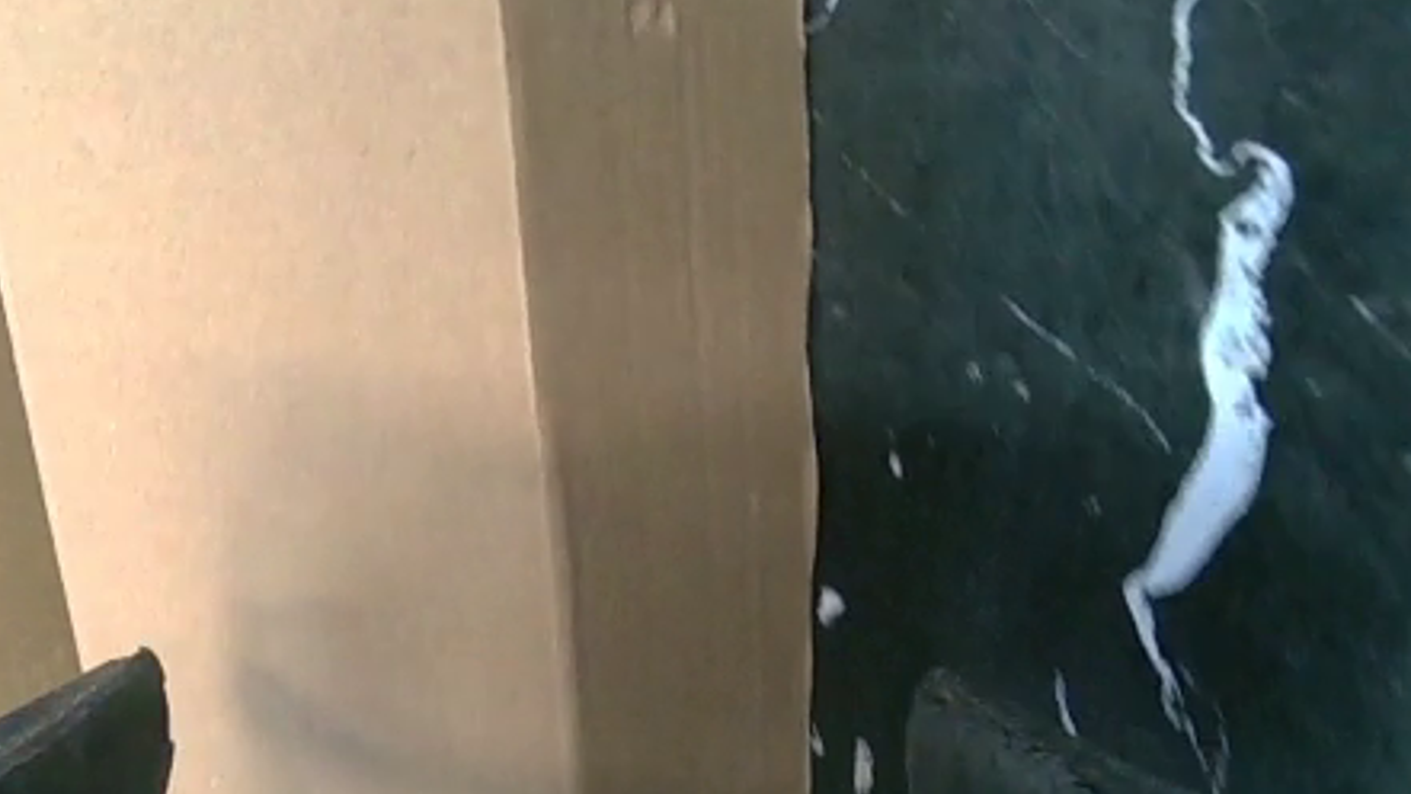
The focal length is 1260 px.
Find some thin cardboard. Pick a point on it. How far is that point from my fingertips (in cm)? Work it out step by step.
Where the fingertips would meet: at (531, 699), depth ≈ 14.9 cm
Thin cardboard: at (382, 84), depth ≈ 12.2 cm
Forward = object depth − fingertip depth = 12.2 − 14.9 = -2.7 cm
Right of the fingertips ≈ -1.4 cm
Down from the fingertips ≈ -6.3 cm
Total distance = √(forward² + right² + down²) = √((-2.7)² + (-1.4)² + (-6.3)²) = 7.0 cm
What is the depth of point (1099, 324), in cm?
13.8
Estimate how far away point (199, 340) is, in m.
0.149
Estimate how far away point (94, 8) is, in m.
0.142
